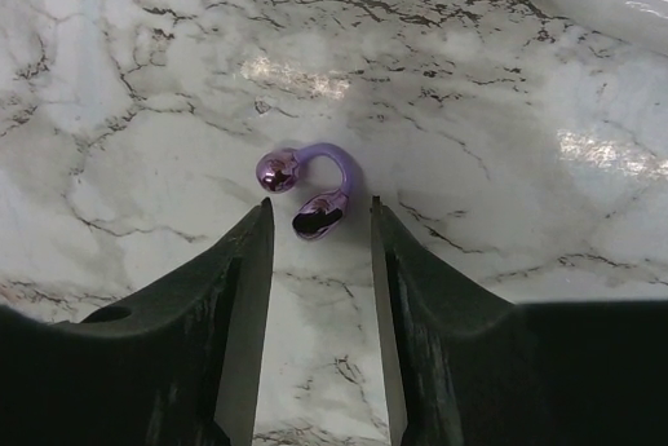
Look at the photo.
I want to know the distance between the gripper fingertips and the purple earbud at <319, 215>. That's about 0.2 cm.
